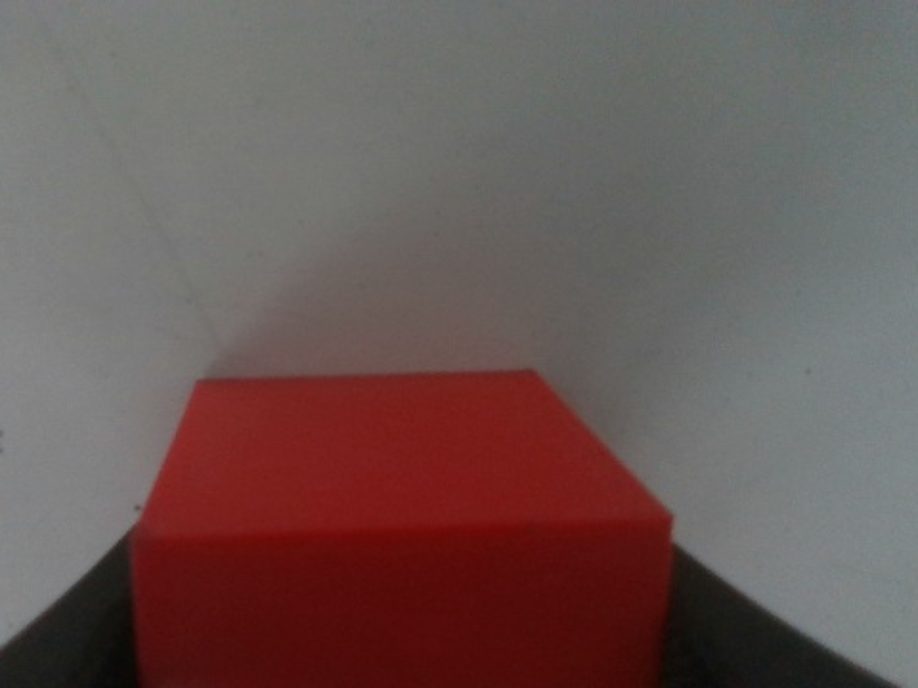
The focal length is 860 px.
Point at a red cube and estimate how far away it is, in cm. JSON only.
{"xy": [402, 534], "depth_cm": 8.9}
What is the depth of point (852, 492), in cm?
14.4
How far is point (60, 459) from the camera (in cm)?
13.3
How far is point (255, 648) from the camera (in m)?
0.088
